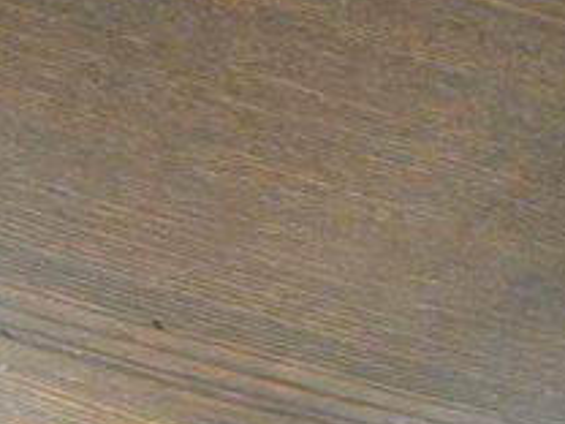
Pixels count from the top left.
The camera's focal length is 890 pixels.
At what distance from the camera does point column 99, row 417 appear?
That's 32.9 cm.
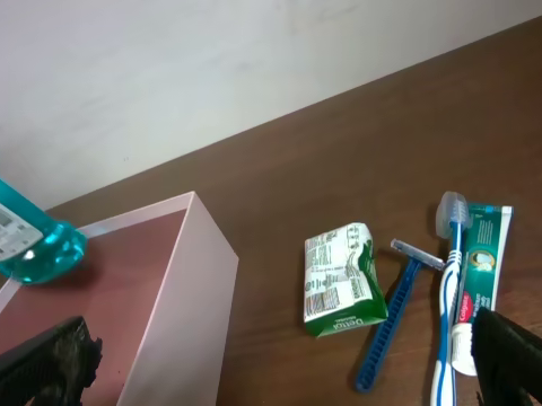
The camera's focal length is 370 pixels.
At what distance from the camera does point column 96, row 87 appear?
That's 58.8 cm.
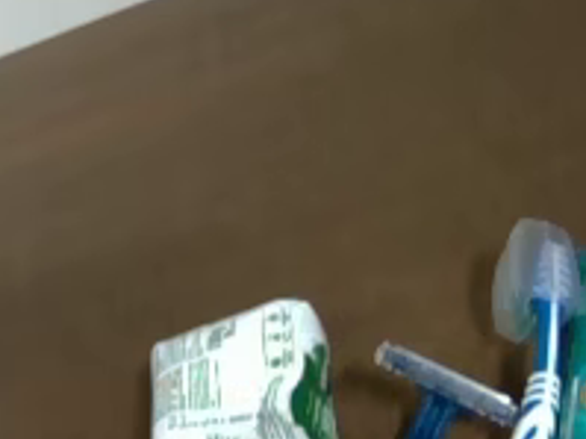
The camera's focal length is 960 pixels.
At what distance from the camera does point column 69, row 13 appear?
That's 60.4 cm.
